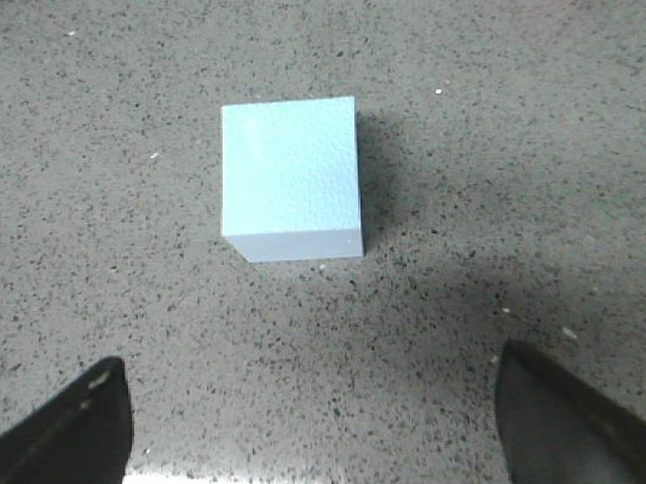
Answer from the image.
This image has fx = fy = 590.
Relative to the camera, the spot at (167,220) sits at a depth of 0.320 meters.
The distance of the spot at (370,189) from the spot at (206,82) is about 0.113 meters.
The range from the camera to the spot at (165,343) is 0.305 meters.
